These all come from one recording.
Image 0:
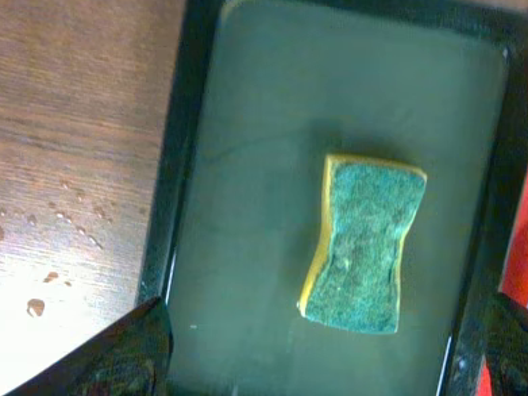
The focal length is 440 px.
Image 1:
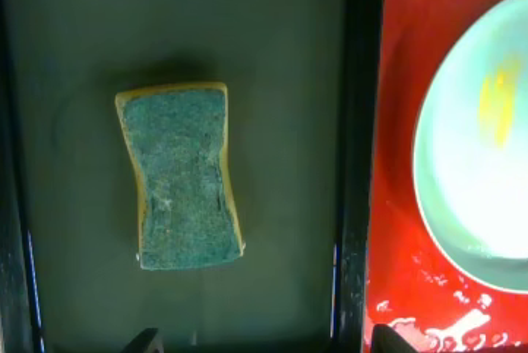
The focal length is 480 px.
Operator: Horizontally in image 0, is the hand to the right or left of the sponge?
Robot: left
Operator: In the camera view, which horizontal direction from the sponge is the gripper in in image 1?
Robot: right
